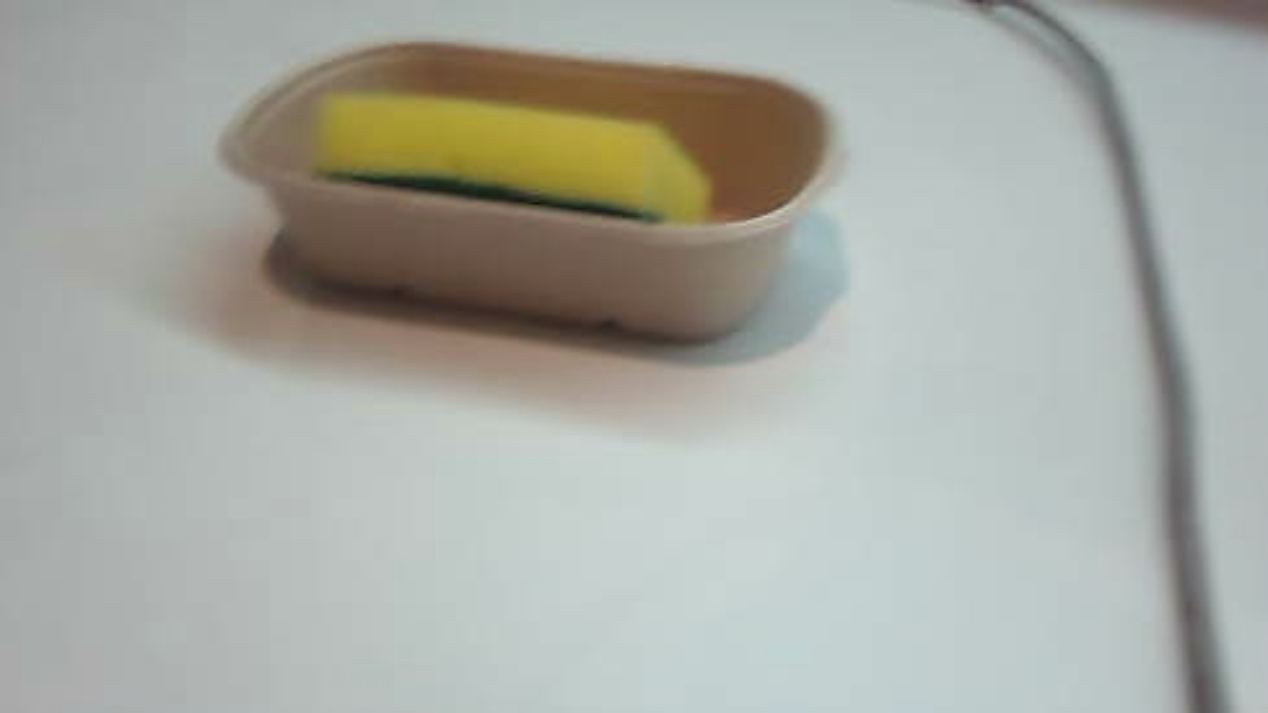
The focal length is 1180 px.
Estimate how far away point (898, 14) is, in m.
0.576
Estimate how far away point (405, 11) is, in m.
0.583
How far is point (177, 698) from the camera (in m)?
0.253
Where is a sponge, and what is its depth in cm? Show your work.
Location: (501, 151)
Endpoints: (319, 127), (705, 178)
Span in the image = √((705 − 319)² + (178 − 127)²) = 389 px
True span ≈ 12.1 cm
Depth = focal length × true span ÷ span in the image = 1180 × 12.1 ÷ 389 = 36.7 cm
